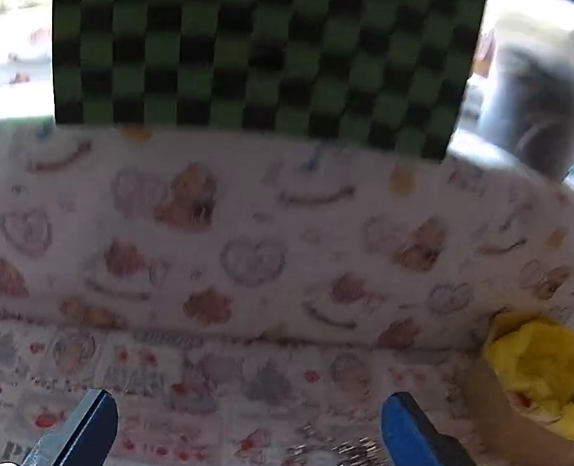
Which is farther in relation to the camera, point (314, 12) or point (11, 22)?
point (11, 22)

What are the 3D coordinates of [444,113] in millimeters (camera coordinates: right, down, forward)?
(69, -54, 154)

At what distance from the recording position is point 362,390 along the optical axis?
21.7cm

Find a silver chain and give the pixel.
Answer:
(360, 457)

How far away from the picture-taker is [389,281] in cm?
22.5

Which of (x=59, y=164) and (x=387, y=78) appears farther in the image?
(x=59, y=164)

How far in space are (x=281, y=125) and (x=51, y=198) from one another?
12.3 centimetres

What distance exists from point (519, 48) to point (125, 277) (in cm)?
28.3

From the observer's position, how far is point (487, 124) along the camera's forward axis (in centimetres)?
23.6

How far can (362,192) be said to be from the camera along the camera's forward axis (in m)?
0.194

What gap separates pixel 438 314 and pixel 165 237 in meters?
0.180

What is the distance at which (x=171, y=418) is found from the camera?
175 millimetres

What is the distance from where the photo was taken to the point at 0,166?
0.159 metres

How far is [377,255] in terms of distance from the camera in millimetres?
214

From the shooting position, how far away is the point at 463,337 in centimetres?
25.8

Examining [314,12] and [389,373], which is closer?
[314,12]

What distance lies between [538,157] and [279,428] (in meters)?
0.233

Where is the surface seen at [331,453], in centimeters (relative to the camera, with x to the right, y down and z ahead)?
(2.6, 11.3, 17.7)
